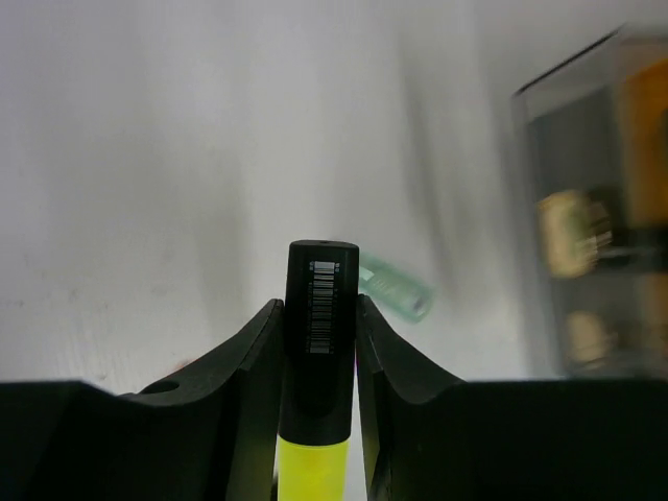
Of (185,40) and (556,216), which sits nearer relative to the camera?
(556,216)

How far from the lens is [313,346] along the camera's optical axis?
0.139 metres

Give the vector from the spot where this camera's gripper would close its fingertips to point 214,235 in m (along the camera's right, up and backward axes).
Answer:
(-0.075, 0.031, -0.122)

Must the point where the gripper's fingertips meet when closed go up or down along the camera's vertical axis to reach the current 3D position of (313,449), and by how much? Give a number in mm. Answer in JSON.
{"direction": "down", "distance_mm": 46}

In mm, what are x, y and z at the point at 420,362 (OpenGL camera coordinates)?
(18, -23, -86)

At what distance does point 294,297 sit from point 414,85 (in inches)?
8.78

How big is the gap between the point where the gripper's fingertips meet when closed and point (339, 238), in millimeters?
143

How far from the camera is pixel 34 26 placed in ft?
0.816

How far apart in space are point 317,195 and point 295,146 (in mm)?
36

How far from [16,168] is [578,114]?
1.168ft

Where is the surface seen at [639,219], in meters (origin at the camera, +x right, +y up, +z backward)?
(0.178, 0.020, -0.240)

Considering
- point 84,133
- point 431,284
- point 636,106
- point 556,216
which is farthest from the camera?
point 431,284

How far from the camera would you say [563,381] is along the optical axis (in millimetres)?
34

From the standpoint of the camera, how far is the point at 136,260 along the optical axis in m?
0.261

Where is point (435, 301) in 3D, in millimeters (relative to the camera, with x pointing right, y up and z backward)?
(73, -35, -304)

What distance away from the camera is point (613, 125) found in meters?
0.245

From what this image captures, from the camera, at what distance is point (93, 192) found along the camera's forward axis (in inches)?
10.06

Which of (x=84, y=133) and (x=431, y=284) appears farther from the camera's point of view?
(x=431, y=284)

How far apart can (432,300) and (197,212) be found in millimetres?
175

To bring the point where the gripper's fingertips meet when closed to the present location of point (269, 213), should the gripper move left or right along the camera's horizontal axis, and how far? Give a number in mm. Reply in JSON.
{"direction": "left", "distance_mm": 39}

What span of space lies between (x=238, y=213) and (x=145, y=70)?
108 millimetres

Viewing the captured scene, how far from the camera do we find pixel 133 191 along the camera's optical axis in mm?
260

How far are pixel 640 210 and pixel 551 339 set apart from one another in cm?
12.8

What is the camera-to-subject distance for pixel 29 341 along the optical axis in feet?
0.814

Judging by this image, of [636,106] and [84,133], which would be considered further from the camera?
[84,133]

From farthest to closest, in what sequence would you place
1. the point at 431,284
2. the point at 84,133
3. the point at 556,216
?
the point at 431,284
the point at 84,133
the point at 556,216

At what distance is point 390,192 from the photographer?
0.296m
